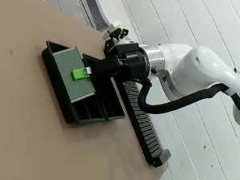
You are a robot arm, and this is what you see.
How far does the camera sit from the BCB at pixel column 70, row 82?
A: 109.9 centimetres
B: 60.8 centimetres
B: 60.8 centimetres
Could you check if the rack at pixel column 141, row 121 is closer to the camera than 160 centimetres?
A: No
B: Yes
B: Yes
What's farther from the viewpoint: pixel column 49, row 89 or pixel column 201, row 179?
A: pixel column 201, row 179
B: pixel column 49, row 89
A: pixel column 201, row 179
How far is it from pixel column 49, row 90 over to the BCB at pixel column 70, row 82?
A: 1.2 centimetres
B: 2.5 centimetres
C: 5.1 centimetres
C: 5.1 centimetres
Now determine: pixel column 228, row 109 or pixel column 92, row 125, which is farther from the camera?
A: pixel column 92, row 125
B: pixel column 228, row 109
B: pixel column 228, row 109
Compared to pixel column 16, row 46, how much farther from the lens is pixel column 200, row 125?
A: 420.9 centimetres
B: 252.0 centimetres
C: 703.2 centimetres
D: 150.8 centimetres
D: 150.8 centimetres
